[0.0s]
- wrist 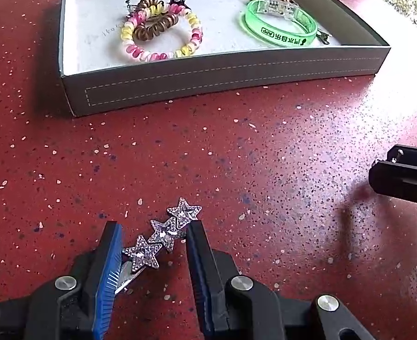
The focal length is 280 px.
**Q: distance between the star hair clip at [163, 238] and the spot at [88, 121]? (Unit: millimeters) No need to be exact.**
92 mm

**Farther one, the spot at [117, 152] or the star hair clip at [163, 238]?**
the spot at [117, 152]

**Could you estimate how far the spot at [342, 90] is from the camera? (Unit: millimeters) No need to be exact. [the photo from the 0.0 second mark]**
224 mm

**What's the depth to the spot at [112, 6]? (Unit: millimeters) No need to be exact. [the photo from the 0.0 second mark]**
251 mm

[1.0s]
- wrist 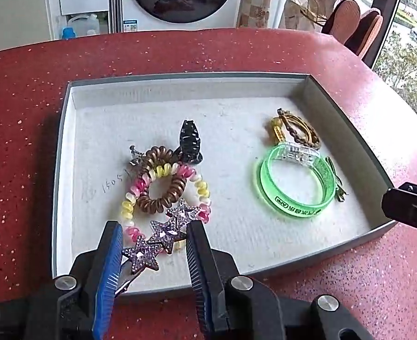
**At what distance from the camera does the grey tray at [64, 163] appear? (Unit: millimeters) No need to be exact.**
207 mm

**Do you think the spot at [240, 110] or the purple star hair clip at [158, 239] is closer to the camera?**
the purple star hair clip at [158, 239]

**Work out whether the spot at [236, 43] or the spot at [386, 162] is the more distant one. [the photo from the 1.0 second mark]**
the spot at [236, 43]

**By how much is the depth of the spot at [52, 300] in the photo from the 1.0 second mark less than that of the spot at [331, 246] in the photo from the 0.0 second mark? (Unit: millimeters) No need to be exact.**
84 mm

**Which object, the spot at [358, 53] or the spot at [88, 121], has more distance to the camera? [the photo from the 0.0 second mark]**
the spot at [358, 53]

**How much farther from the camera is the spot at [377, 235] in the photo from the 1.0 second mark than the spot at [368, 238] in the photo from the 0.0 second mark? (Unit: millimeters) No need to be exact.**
71 mm

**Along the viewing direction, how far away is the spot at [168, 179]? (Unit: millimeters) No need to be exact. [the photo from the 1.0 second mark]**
221 mm

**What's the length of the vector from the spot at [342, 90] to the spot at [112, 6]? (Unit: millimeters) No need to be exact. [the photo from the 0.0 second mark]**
240 mm

